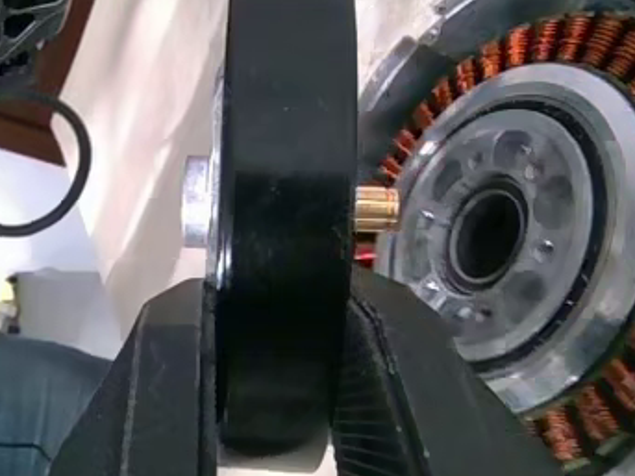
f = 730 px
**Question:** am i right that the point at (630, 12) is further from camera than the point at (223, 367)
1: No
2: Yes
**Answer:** 2: Yes

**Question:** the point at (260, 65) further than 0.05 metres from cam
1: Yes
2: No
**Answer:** 1: Yes

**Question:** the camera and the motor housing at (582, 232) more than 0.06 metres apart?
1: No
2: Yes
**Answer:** 2: Yes

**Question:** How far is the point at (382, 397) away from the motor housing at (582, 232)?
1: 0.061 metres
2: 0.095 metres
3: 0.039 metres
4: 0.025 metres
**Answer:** 1: 0.061 metres

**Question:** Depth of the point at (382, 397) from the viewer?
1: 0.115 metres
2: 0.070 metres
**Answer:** 2: 0.070 metres

